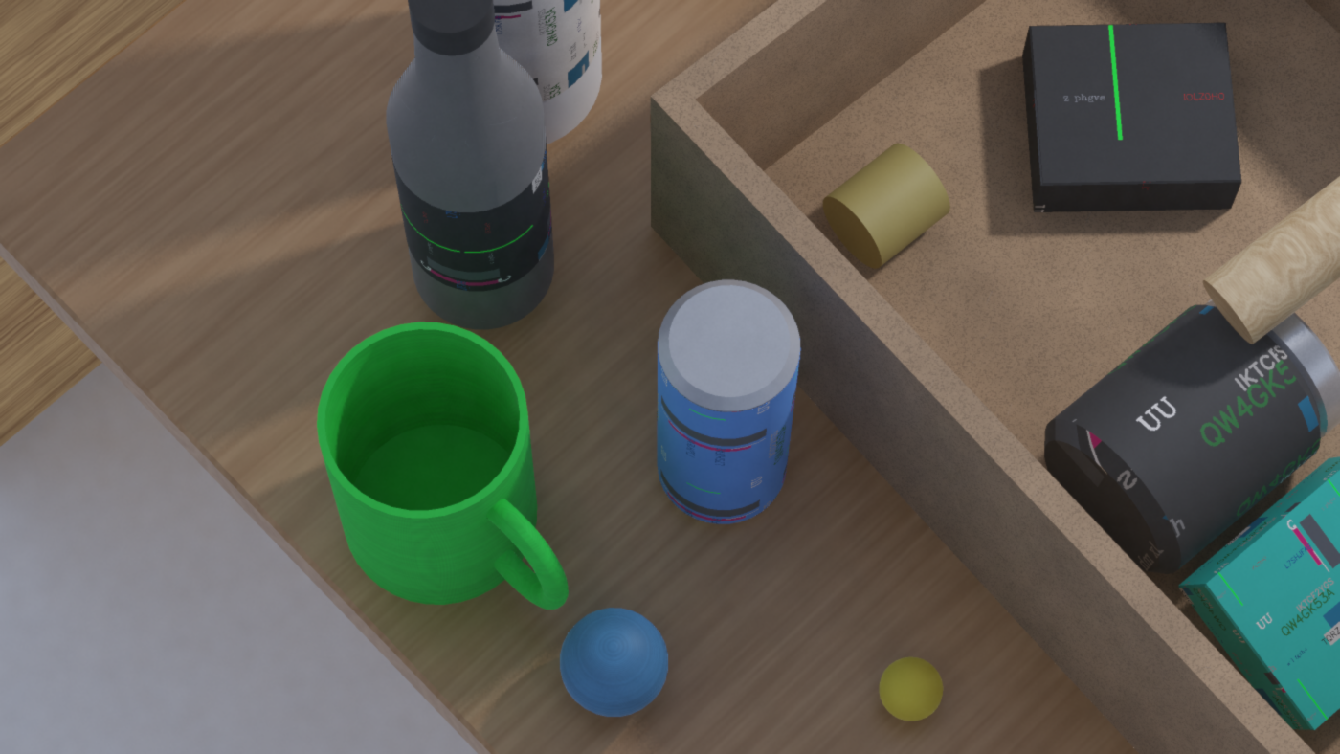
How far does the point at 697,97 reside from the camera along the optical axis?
118.8cm

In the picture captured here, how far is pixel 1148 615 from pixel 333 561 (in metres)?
0.34

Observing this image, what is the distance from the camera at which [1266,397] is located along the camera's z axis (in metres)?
1.19

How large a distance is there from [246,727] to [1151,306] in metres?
0.94

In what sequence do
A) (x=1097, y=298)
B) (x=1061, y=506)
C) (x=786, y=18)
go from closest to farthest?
(x=1061, y=506), (x=786, y=18), (x=1097, y=298)

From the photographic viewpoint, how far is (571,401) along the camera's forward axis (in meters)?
1.27

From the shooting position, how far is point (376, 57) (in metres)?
1.33

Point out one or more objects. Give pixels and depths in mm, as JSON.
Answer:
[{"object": "ball", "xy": [910, 689], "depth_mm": 1198}, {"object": "can", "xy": [725, 400], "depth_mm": 1127}]

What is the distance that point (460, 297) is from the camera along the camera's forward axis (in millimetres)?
1252

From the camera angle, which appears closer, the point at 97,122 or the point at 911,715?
the point at 911,715

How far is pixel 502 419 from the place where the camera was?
122.5 cm

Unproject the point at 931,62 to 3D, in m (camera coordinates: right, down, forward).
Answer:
(0.113, -0.136, 1.327)

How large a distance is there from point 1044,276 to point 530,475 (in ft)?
0.81

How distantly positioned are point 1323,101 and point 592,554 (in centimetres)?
37.4

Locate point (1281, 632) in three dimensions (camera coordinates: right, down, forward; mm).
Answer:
(237, 99, 1190)

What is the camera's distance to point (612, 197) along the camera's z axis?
1305mm

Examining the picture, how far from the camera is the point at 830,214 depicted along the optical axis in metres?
1.28

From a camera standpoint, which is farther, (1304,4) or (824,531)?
(1304,4)
